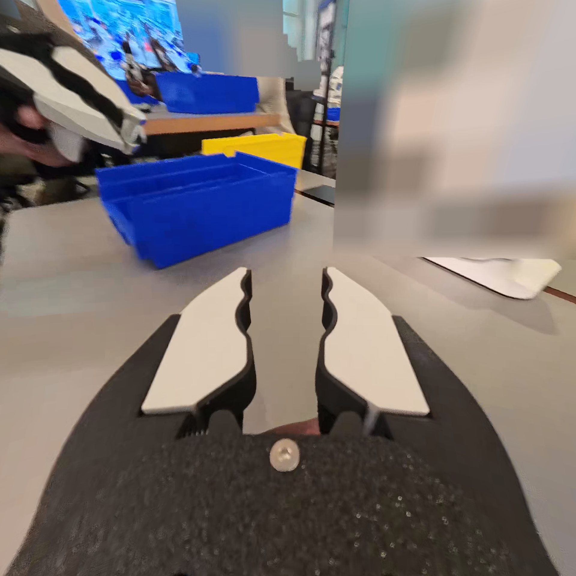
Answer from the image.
- Who's farther from the camera here, the point at x=214, y=152 or the point at x=473, y=512?
- The point at x=214, y=152.
- What's the spatial distance between the point at x=541, y=509 and the point at x=330, y=287? Roughly is fine.
- 21 cm.
- the depth at the point at x=157, y=48? Roughly is fine.
- 265 cm.
- Camera-to-point at x=330, y=287 range? Roughly is fine.
- 11 cm.
